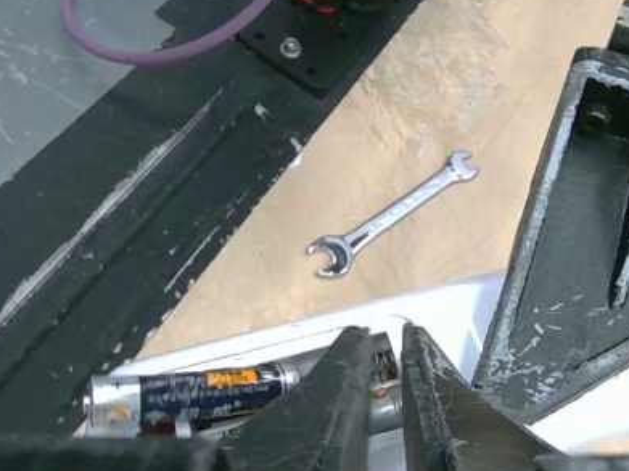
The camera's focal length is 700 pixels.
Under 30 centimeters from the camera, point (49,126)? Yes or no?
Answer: no
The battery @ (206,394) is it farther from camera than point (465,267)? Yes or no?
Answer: no
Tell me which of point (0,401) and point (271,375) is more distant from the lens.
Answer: point (0,401)
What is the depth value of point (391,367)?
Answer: approx. 15.0 centimeters
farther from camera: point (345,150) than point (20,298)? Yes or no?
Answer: yes
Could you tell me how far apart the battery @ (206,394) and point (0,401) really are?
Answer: approx. 22.9 centimeters
